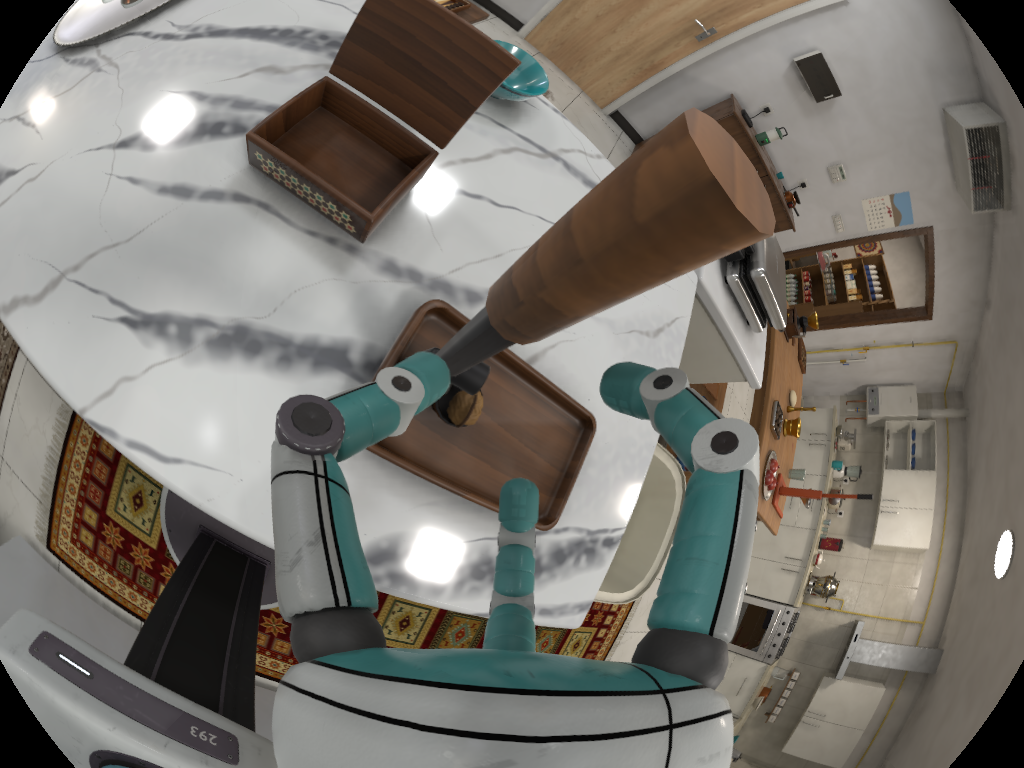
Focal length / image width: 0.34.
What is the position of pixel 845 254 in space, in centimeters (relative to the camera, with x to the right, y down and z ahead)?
(561.5, -218.0, 369.5)

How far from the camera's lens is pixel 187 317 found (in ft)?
0.68

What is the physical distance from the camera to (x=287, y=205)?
10.07 inches

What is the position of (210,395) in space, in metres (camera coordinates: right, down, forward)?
(-0.257, 0.010, 0.221)

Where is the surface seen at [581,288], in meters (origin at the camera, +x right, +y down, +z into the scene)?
(0.015, -0.021, 0.074)

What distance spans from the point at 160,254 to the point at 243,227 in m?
0.09

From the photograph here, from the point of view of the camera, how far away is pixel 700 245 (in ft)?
0.16

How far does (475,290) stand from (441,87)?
8.47 inches

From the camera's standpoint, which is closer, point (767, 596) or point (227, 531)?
point (227, 531)

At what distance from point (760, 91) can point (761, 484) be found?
2.35m

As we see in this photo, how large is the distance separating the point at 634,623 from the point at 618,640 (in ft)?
0.57

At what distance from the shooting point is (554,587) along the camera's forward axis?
0.41 metres

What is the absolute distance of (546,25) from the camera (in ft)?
4.75

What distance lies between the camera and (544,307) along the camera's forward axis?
0.291 ft

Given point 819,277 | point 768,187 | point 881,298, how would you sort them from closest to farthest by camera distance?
point 768,187 < point 881,298 < point 819,277

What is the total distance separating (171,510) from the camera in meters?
0.57

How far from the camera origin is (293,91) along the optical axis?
241 mm

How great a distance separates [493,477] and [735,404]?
10.539ft

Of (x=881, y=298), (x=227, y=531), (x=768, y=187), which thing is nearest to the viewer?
(x=227, y=531)

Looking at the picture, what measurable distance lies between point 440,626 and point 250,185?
1.57 meters

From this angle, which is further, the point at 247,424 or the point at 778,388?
the point at 778,388

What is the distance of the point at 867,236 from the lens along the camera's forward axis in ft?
5.06

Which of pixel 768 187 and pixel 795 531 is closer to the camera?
pixel 768 187
